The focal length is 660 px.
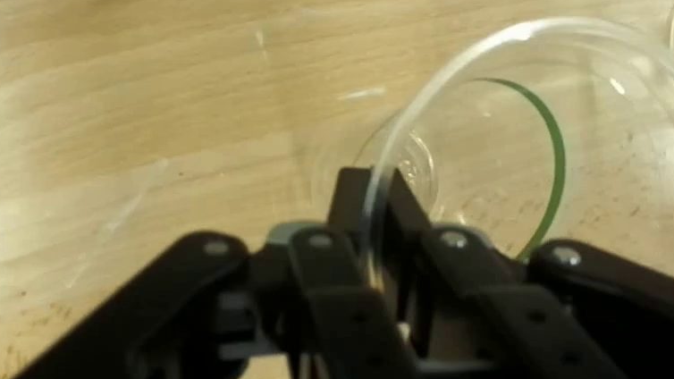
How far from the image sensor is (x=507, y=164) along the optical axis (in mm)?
266

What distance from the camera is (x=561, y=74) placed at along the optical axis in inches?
10.43

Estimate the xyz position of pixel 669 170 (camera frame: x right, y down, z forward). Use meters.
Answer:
(0.131, -0.008, 0.279)

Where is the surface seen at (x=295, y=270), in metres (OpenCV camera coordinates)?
(-0.008, 0.015, 0.119)

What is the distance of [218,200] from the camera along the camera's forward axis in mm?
247

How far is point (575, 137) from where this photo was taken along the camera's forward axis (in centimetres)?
27.0

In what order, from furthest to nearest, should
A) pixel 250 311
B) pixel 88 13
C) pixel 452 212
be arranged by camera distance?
pixel 452 212 → pixel 88 13 → pixel 250 311

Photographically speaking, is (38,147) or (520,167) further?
(520,167)

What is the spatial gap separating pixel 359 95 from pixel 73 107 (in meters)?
0.11

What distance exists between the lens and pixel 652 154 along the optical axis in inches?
10.91

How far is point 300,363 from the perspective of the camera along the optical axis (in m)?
0.11

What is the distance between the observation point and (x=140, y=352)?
9.2 cm

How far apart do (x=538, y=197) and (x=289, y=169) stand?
0.326 feet

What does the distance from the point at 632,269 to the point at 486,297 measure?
3.5 centimetres

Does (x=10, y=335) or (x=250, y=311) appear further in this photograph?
(x=10, y=335)

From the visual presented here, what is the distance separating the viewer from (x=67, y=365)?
0.09 meters

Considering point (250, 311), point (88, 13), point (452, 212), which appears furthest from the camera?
point (452, 212)

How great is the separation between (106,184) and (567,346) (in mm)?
188

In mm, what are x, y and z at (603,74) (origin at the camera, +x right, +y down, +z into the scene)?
(102, -45, 269)

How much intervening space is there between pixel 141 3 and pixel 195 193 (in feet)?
0.24

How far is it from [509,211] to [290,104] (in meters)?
0.10

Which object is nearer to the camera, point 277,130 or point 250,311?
point 250,311

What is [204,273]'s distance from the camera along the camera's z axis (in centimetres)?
11.2
